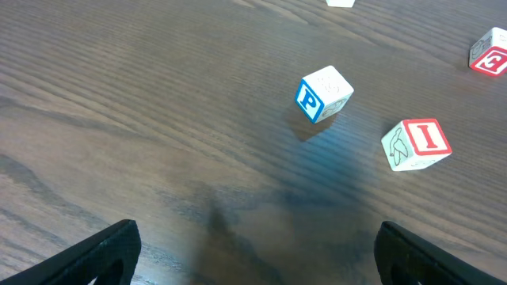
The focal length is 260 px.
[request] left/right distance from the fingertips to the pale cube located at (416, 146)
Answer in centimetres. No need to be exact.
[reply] 11 centimeters right
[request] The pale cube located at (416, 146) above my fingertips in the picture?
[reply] yes
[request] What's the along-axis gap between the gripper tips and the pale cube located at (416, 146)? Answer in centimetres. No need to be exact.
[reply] 9 centimeters
